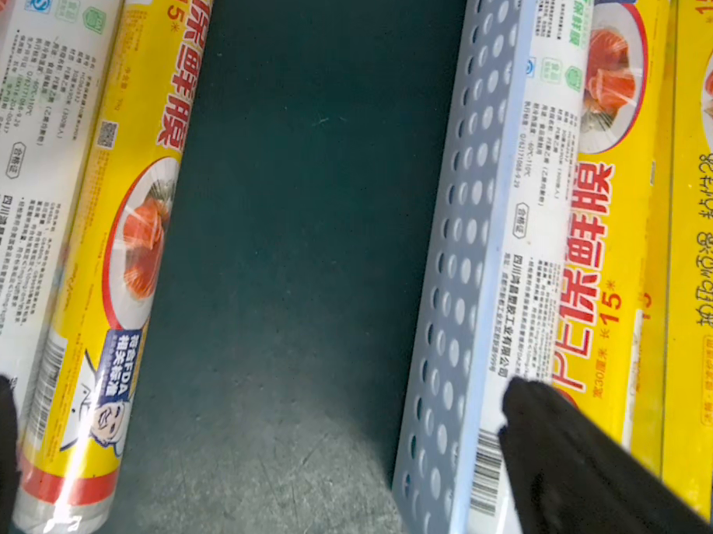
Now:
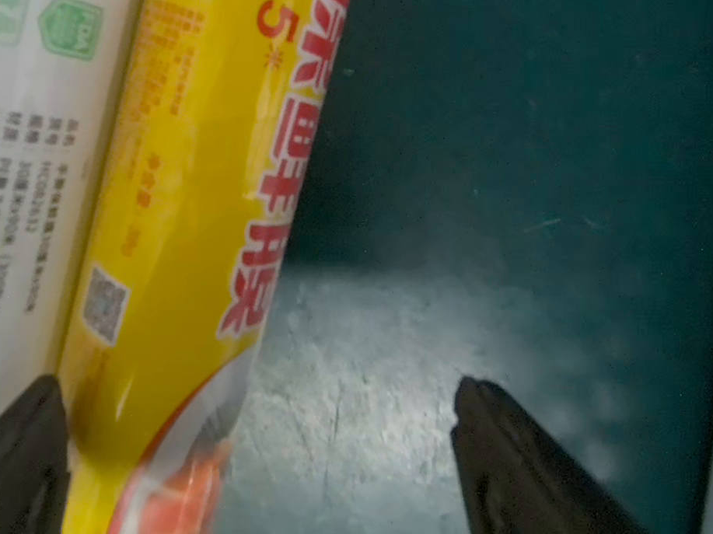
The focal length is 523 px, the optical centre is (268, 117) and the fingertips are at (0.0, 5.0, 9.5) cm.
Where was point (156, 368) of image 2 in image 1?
[129, 158]
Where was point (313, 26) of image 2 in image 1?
[191, 16]
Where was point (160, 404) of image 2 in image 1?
[131, 174]
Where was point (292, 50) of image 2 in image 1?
[182, 25]
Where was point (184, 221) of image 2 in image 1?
[141, 94]
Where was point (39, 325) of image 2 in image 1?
[79, 143]
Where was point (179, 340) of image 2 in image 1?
[139, 145]
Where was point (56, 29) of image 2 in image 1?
[89, 19]
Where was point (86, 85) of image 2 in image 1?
[100, 43]
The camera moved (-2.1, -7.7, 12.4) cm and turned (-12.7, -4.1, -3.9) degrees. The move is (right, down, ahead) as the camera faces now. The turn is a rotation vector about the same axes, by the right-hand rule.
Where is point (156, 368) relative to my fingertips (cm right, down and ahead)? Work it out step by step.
Same point in image 1: (129, 158)
Lens distortion: small
With the camera's turn undone = (129, 158) rotated by (12.7, 4.1, 3.9) degrees = (169, 34)
Shift in y = 34 − 368 = -334 px
Pixels from centre = 34 − 117 = -83 px
Depth = (focal length × move down − pixels from centre × move ahead) ÷ shift = (523 × (-7.7) − (-83) × 12.4) ÷ (-334) = (-4027.1 − (-1029.2)) ÷ (-334) = -2997.9 ÷ (-334) = 9.0 cm
Right of the camera ≈ -1.9 cm
Down from the camera ≈ 4.0 cm
From the fingertips = (right, down, depth) − fingertips = (-1.9, 4.0, 9.0) − (0.0, 5.0, 9.5) = (-1.9, -1.0, -0.5) cm
Is that point where the fingertips would close? maybe
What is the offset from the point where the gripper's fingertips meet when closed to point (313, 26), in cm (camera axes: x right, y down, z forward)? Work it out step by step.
Same point in image 1: (191, 16)
Lens distortion: small
With the camera's turn undone = (191, 16) rotated by (12.7, 4.1, 3.9) degrees = (236, -115)
Shift in y = -115 − 26 = -141 px
Pixels from centre = -115 − 117 = -232 px
Depth = (focal length × move down − pixels from centre × move ahead) ÷ shift = (523 × (-7.7) − (-232) × 12.4) ÷ (-141) = (-4027.1 − (-2876.8)) ÷ (-141) = -1150.3 ÷ (-141) = 8.2 cm
Right of the camera = (x − centre x) × depth ÷ focal length = (313 − 268) × 8.2 ÷ 523 = 0.7 cm
Down from the camera = (y − centre y) × depth ÷ focal length = (26 − 117) × 8.2 ÷ 523 = -1.4 cm
From the fingertips = (right, down, depth) − fingertips = (0.7, -1.4, 8.2) − (0.0, 5.0, 9.5) = (0.7, -6.4, -1.3) cm
Is that point where the fingertips would close? no
